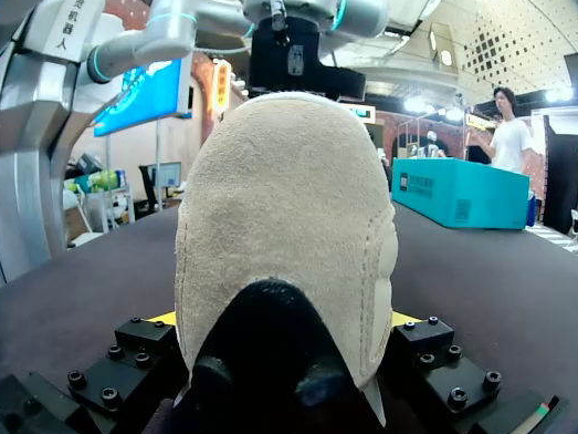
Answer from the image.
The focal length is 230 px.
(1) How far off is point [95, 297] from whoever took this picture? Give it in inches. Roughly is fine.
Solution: 6 inches.
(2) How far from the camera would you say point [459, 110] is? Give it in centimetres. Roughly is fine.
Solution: 453 centimetres.
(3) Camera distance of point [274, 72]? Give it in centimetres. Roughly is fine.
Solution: 18 centimetres.
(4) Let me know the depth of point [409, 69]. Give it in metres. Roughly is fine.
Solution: 4.52 metres.
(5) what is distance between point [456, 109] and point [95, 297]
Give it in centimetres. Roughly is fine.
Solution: 712 centimetres.
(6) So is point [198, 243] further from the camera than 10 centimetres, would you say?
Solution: No.
